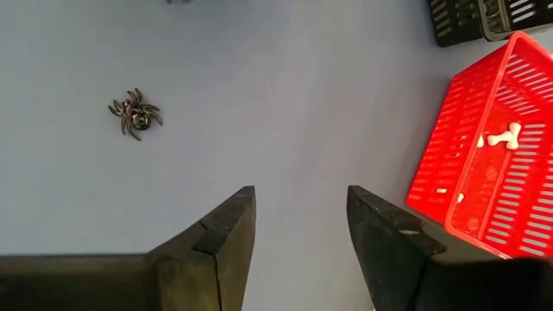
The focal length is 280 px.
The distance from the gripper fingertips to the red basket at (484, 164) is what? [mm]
About 231 mm
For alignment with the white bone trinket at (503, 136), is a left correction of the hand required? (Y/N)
N
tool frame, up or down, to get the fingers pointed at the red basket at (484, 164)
Down
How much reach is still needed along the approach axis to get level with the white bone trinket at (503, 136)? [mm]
About 150 mm
